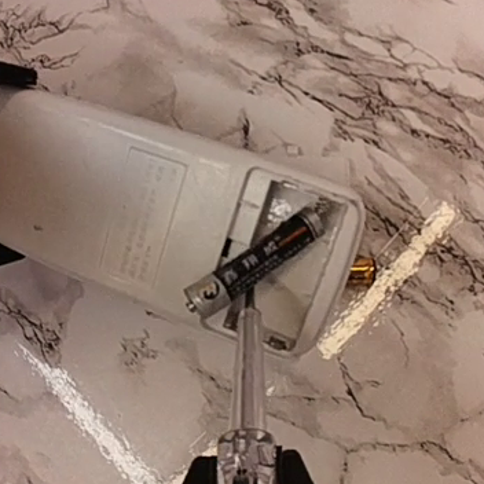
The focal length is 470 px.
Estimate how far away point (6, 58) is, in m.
0.25
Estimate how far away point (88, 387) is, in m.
0.19
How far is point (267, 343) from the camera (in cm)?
13.2
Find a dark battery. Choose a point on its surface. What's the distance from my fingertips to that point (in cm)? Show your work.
Where the fingertips would meet: at (243, 471), depth ~ 9.4 cm
Dark battery: at (211, 293), depth ~ 12.4 cm
Forward = object depth - fingertip depth = 12.4 - 9.4 = 3.0 cm
Right of the fingertips ~ -0.8 cm
Down from the fingertips ~ -3.6 cm
Distance = sqrt(forward**2 + right**2 + down**2) = sqrt(3.0**2 + (-0.8)**2 + (-3.6)**2) = 4.8 cm
